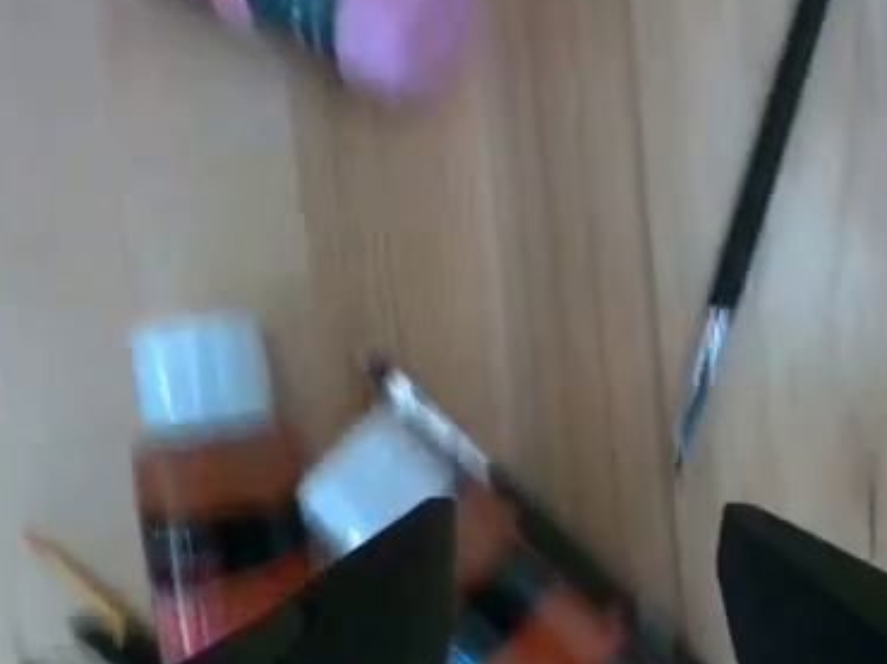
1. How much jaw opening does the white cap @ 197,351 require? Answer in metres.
0.025 m
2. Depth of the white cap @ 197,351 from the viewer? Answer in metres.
0.155 m
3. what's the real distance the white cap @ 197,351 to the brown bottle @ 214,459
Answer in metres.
0.022 m
